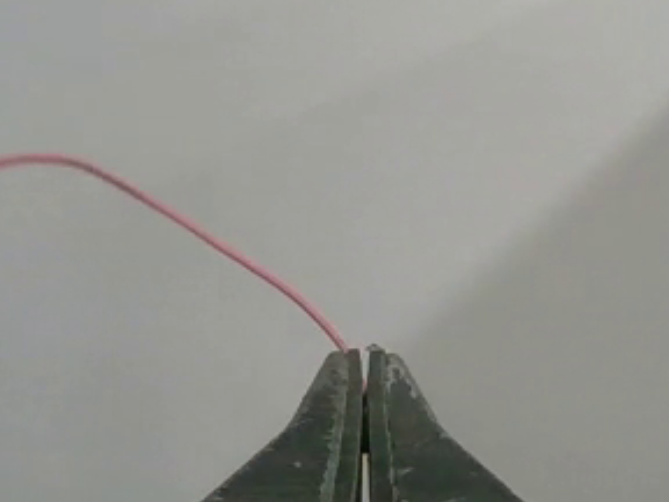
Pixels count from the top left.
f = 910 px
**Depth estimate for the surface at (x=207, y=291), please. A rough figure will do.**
70 centimetres

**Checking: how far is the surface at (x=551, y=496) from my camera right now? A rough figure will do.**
68 centimetres

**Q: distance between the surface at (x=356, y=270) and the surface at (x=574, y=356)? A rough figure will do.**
17 centimetres

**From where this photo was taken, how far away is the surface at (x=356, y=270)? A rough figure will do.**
68 centimetres

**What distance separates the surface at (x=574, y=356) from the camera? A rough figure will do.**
67 centimetres

